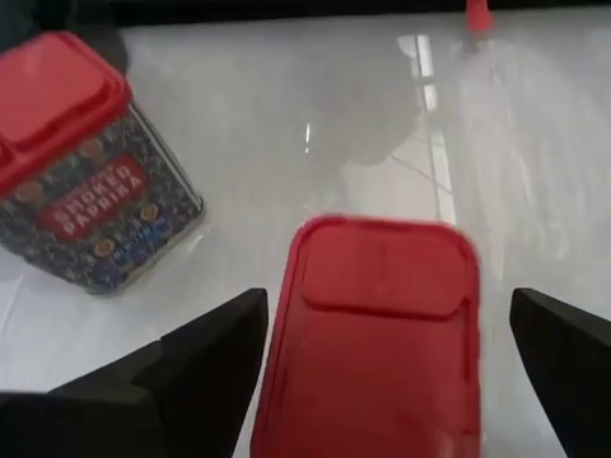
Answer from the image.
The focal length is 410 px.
Operator: Is the red spice container seen at (65, 183) over to the right of my hand? Reply YES or NO.
Robot: NO
Operator: In image coordinates, is the red spice container seen at (65, 183) located right or left of the red lid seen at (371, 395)?
Robot: left
Operator: Which is true of the red spice container seen at (65, 183) compared with the red lid: it is farther from the camera, or it is closer to the camera?
Robot: farther
Operator: On the screen, to get to the red lid, which vertical direction does the red spice container seen at (65, 183) need to take?
Robot: down
